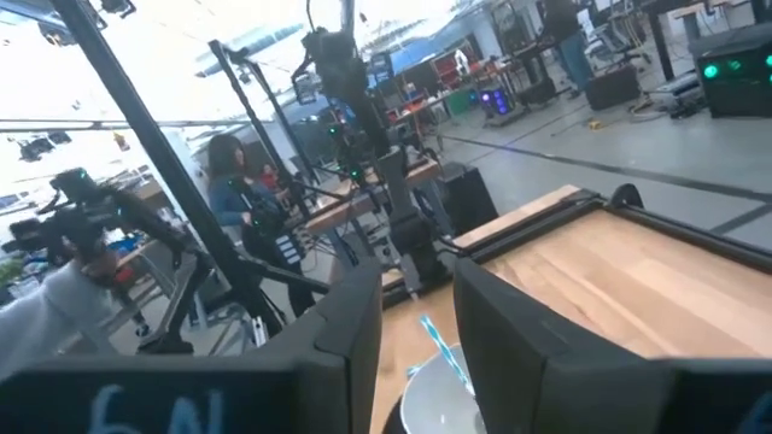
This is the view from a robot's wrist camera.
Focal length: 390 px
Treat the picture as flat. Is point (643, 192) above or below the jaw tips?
Point (643, 192) appears above the jaw tips in the picture.
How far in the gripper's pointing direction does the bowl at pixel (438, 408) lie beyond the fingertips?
Around 9.7 inches forward.
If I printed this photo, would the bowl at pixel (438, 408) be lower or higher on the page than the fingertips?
The bowl at pixel (438, 408) is lower in the photo.
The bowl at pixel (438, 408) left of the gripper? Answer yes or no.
No.
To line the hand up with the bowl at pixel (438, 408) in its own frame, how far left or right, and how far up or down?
Move 2.0 inches right and 12.2 inches down.
